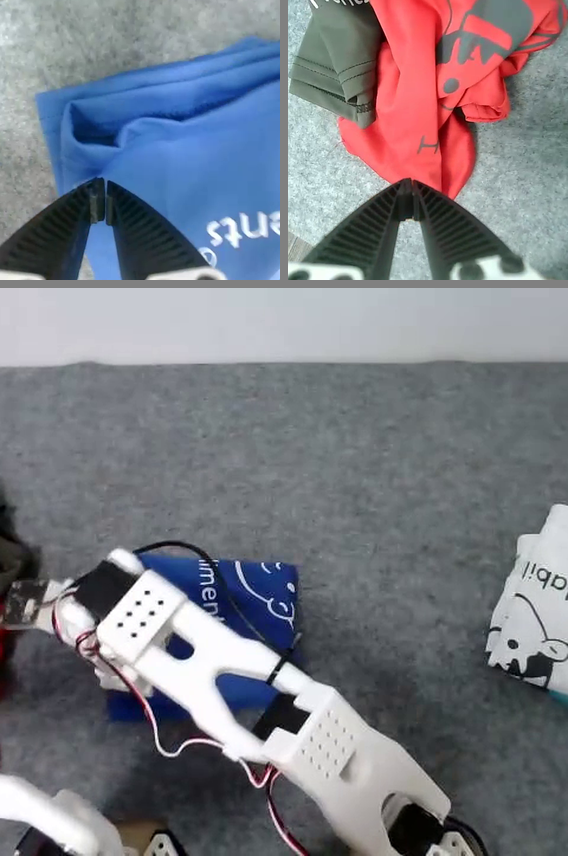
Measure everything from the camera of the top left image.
Q: how far away is point [279, 78] from the camera in this shot
(in cm) Answer in a sentence.
A: It's about 12.9 cm away.
Q: What is the distance between the blue shirt near [199, 179] and point [279, 78], measured point to point in cm? Tell me briefly.
A: Roughly 6.1 cm in a straight line.
Q: Report the depth value at the blue shirt near [199, 179]. (in cm) Tell me briefly.
A: Around 15.0 cm.
Q: Does point [114, 168] sit beyond the 30 cm mark from the camera? (Y/N)
A: N
Q: How far off is point [167, 264] from whoever took this picture in cm? Tell me briefly.
A: Roughly 8.4 cm.
Q: Camera-to-point [122, 135] range in cm? Answer in a sentence.
A: I'd estimate 13.4 cm.
